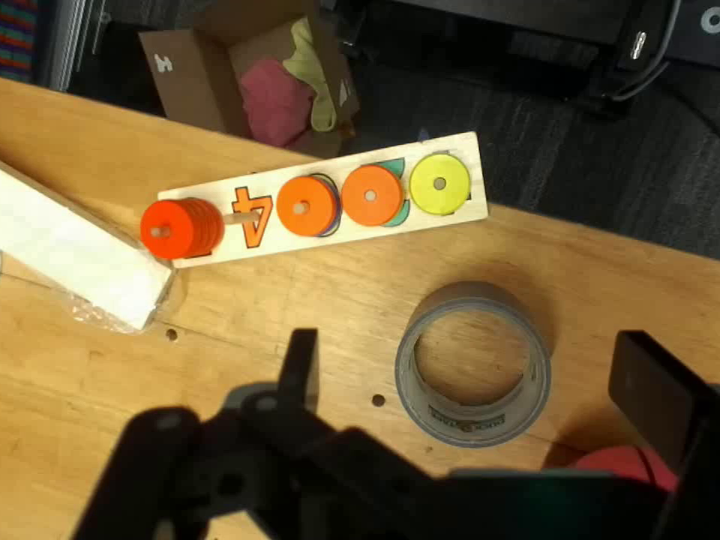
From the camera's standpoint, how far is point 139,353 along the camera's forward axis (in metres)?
0.41

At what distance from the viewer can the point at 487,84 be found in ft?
3.81

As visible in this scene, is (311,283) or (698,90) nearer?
(311,283)

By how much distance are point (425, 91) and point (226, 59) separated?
0.43 m

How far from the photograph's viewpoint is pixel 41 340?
1.410 ft

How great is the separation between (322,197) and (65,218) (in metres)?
0.19

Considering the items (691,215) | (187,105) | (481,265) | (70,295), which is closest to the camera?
(481,265)

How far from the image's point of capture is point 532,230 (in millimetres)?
346

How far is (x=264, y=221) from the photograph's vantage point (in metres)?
0.36

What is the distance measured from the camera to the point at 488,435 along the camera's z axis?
0.33 m

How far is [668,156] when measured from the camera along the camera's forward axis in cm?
113.9

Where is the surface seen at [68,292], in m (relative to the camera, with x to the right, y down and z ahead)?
(-0.220, 0.017, 0.418)

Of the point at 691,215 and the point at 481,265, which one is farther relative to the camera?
the point at 691,215

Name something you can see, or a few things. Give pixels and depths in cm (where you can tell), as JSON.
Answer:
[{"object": "hollow grey tape roll", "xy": [474, 294], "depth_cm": 32.2}, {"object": "ball", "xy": [621, 463]}]

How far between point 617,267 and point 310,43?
3.008ft

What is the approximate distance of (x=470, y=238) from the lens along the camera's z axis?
1.162ft

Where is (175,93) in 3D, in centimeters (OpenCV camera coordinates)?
(-35.7, -34.3, 107.3)

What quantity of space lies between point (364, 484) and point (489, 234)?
0.935 ft
